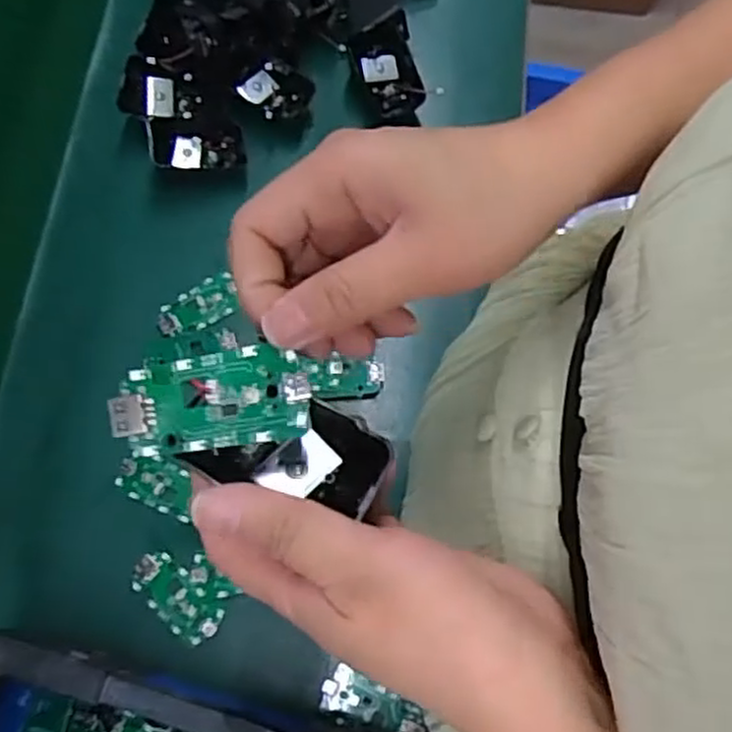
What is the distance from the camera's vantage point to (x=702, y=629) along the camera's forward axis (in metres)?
0.15

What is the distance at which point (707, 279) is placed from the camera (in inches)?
6.37

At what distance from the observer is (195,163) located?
564 mm

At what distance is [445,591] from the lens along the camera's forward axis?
7.66 inches

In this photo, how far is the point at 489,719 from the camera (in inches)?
7.72

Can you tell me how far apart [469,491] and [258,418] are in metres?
0.10

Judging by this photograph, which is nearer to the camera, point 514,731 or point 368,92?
point 514,731

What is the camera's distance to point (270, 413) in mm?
242

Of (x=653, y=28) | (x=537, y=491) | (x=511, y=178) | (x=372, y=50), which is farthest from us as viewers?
(x=653, y=28)

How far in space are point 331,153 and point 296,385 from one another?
0.237 ft

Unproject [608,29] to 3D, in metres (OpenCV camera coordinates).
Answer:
(0.510, -0.709, 1.573)

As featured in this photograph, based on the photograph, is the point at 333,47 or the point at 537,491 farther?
the point at 333,47

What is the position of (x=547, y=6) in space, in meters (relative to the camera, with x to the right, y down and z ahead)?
(0.374, -0.740, 1.539)

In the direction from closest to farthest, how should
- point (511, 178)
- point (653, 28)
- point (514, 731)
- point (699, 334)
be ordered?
point (699, 334) < point (514, 731) < point (511, 178) < point (653, 28)

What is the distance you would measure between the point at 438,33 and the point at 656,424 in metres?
0.57

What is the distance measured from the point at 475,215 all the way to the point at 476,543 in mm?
132

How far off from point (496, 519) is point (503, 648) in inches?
3.47

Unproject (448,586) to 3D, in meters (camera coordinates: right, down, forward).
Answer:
(0.022, 0.058, 0.196)

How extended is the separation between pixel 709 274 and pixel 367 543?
0.362ft

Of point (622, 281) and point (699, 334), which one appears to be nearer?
point (699, 334)

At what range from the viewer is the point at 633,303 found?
188 mm

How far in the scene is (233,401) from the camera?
242 millimetres

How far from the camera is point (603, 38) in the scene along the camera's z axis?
1543 mm
